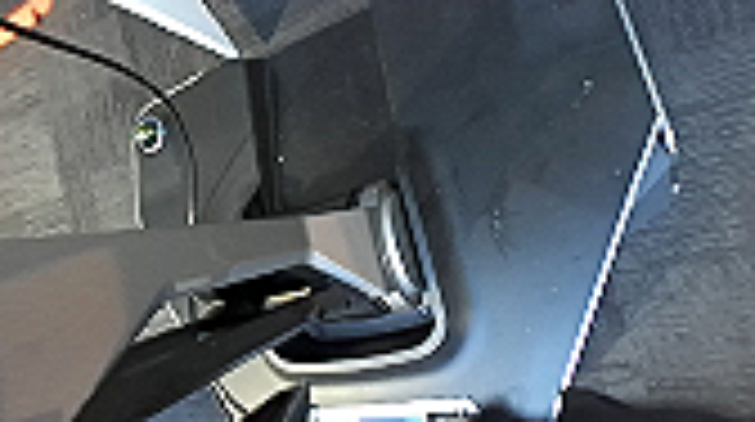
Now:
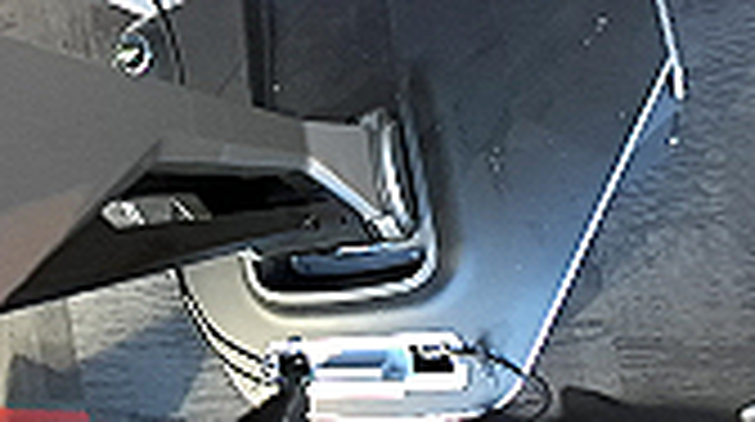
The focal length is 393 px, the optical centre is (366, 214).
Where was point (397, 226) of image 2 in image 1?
[403, 297]
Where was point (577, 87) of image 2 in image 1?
[570, 148]
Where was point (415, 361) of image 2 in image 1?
out of view
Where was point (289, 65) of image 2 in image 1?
[293, 135]
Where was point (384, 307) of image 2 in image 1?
[398, 374]
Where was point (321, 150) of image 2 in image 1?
[322, 241]
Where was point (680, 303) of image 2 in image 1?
[709, 340]
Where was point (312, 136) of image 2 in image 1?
[313, 230]
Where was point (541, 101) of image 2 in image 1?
[536, 163]
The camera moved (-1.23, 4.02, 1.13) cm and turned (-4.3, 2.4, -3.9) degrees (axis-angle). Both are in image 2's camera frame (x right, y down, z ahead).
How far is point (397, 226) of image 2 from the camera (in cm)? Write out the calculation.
In image 1: (403, 297)
Lens distortion: small
With the camera's turn undone = (403, 297) rotated by (4.3, -2.4, 3.9) degrees = (381, 268)
Disparity in y = 268 - 226 = 42 px
Pixels from centre = 268 - 214 = 54 px
Depth = (focal length * move down - pixels from centre * move ahead) / disparity = (393 * 4.02 - 54 * 1.13) / 42 = (1579.86 - 61.02) / 42 = 1518.84 / 42 = 36.2 cm
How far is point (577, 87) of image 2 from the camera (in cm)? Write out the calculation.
In image 1: (570, 148)
Lens distortion: small
With the camera's turn undone = (570, 148) rotated by (4.3, -2.4, 3.9) degrees = (557, 132)
Disparity in y = 132 - 87 = 45 px
Pixels from centre = 132 - 214 = -82 px
Depth = (focal length * move down - pixels from centre * move ahead) / disparity = (393 * 4.02 - (-82) * 1.13) / 45 = (1579.86 - (-92.66)) / 45 = 1672.52 / 45 = 37.2 cm
